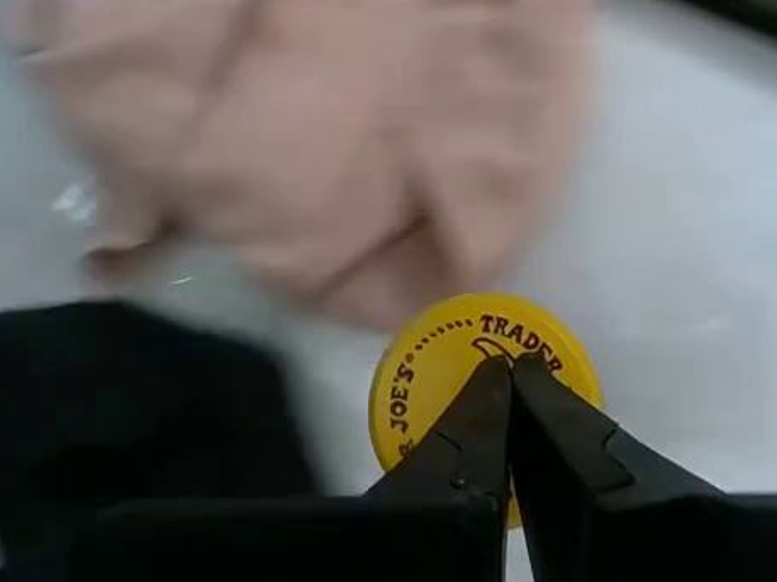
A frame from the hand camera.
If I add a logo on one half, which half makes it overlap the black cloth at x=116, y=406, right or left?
left

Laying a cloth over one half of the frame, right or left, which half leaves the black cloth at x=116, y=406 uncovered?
right

